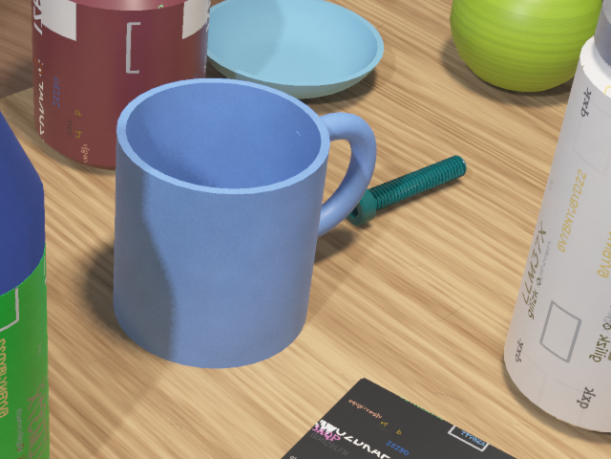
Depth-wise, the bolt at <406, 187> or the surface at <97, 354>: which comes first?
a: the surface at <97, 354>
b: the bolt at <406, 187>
a: the surface at <97, 354>
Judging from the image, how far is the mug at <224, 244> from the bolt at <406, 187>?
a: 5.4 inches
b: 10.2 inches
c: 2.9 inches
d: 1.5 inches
a: 5.4 inches
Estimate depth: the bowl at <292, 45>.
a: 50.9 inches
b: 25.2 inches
b: 25.2 inches
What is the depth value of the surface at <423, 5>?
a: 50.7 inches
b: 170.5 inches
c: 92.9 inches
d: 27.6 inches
d: 27.6 inches
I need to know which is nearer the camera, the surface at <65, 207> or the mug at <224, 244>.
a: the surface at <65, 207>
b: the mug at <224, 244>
b: the mug at <224, 244>
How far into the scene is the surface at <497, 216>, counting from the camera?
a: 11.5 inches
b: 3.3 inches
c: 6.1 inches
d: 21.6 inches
d: 21.6 inches
